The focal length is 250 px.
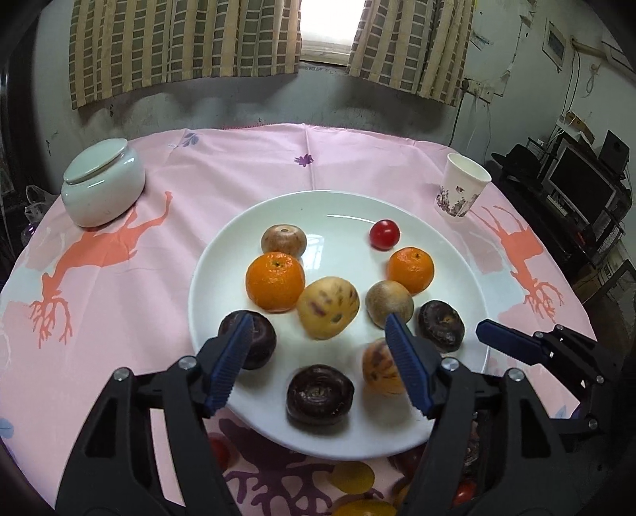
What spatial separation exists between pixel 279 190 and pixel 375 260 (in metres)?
0.151

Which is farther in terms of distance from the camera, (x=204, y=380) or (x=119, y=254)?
(x=119, y=254)

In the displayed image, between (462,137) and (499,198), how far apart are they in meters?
0.772

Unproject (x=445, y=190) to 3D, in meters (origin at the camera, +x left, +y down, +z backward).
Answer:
(-0.180, -0.086, -0.305)

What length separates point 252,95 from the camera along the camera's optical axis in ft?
2.401

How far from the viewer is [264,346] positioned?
15.0 centimetres

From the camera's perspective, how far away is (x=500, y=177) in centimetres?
98.0

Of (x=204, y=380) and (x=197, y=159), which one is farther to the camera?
(x=197, y=159)

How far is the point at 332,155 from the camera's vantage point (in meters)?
0.380

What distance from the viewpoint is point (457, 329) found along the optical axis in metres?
0.169

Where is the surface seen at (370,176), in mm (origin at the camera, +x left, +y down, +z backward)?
(-80, -115, -355)

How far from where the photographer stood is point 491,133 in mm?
921

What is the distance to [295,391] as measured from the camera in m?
0.131

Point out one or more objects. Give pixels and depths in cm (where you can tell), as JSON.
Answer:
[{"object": "round table", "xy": [358, 159], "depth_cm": 38.5}, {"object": "white plate", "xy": [350, 210], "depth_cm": 27.0}, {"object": "paper cup", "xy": [461, 191], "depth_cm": 28.1}, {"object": "monitor", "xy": [576, 187]}, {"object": "cherry tomato", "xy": [384, 234], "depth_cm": 24.1}]

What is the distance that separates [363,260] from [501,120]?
1.315 meters

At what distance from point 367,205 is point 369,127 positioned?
79.0 cm

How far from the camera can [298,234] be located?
0.211m

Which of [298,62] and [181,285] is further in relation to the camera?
[298,62]
